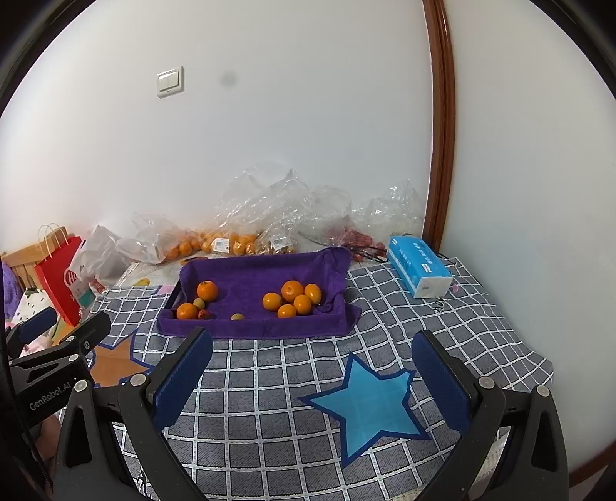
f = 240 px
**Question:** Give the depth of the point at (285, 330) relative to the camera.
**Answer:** 14.5 in

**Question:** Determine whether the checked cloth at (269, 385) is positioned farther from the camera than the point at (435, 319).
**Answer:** no

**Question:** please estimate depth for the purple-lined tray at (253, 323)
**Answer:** 14.3 in

